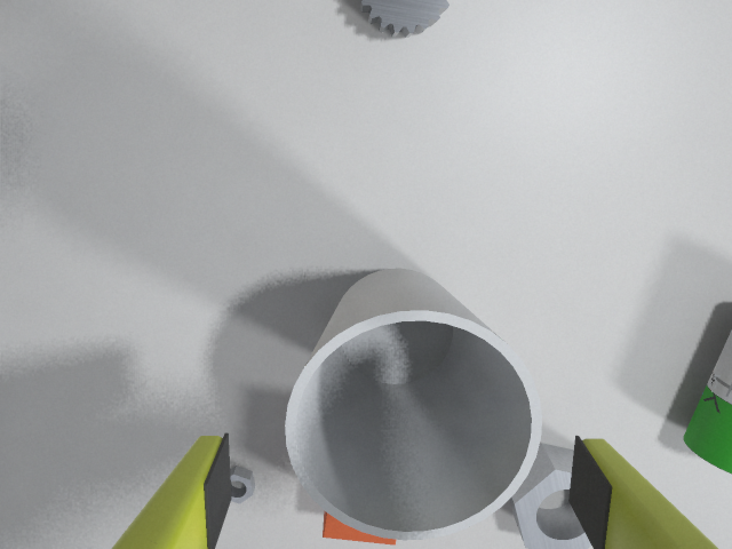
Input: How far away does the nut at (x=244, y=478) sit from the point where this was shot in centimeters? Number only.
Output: 27.0
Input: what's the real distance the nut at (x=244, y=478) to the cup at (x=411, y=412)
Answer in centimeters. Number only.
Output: 8.1
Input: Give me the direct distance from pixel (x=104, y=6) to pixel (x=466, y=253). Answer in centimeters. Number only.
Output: 15.9
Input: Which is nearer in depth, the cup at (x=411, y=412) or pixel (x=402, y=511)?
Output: pixel (x=402, y=511)
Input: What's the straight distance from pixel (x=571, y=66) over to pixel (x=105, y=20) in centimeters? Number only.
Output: 16.7
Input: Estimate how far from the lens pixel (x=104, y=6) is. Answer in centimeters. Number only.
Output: 22.4
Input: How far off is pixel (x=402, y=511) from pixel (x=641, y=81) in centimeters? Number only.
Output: 17.4
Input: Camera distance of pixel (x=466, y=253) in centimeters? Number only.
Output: 25.1
